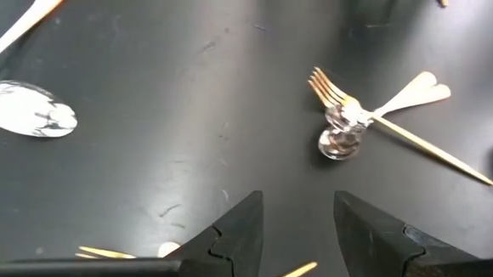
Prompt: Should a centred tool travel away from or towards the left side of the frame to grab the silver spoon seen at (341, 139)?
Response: away from

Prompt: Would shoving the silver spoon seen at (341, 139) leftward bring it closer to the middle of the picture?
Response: yes

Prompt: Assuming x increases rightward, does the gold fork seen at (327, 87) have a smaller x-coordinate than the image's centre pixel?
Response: no

